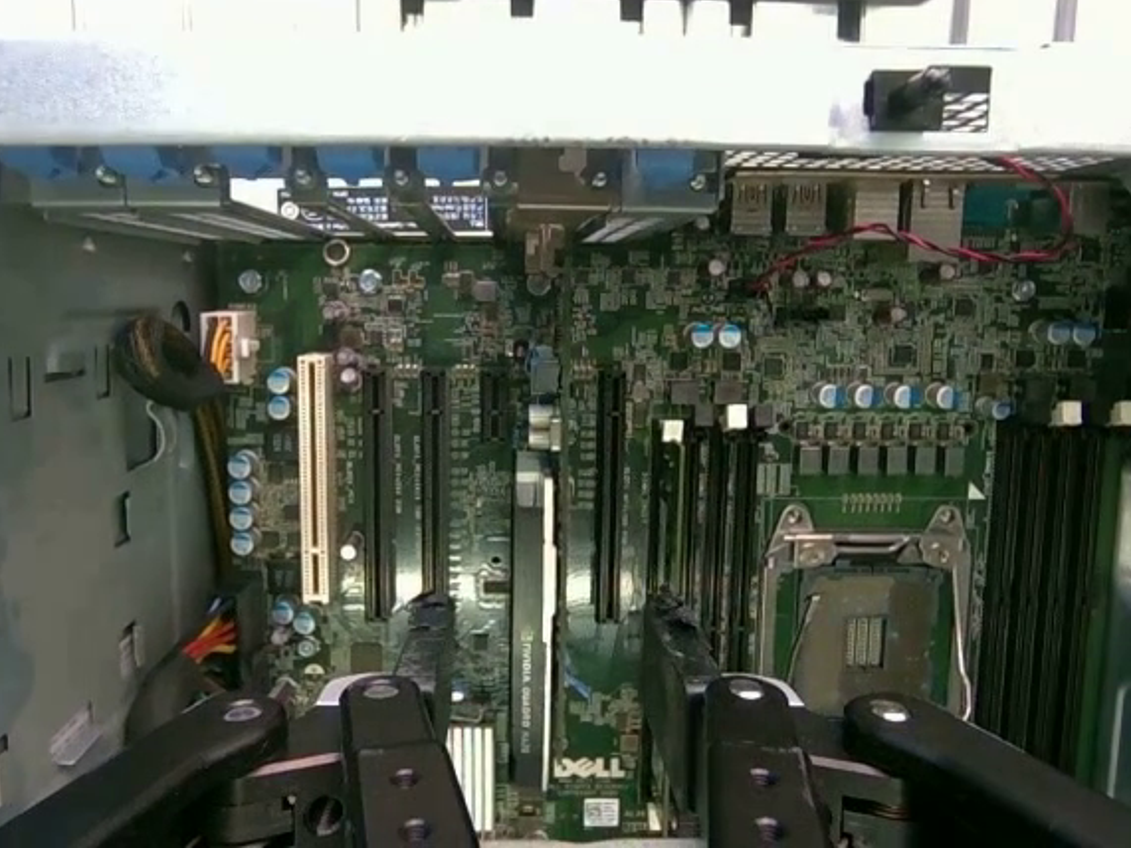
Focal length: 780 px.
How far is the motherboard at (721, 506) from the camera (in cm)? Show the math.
True size ≈ 30.2 cm
Edge pixels: (236, 561), (1077, 467)
Size in pixels = √((1077 - 236)² + (561 - 467)²) = 846 px
Distance = focal length · true size / size in pixels = 780 · 30.2 / 846 = 27.8 cm
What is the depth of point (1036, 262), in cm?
27.0
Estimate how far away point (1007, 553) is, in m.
0.28
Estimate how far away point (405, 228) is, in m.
0.23
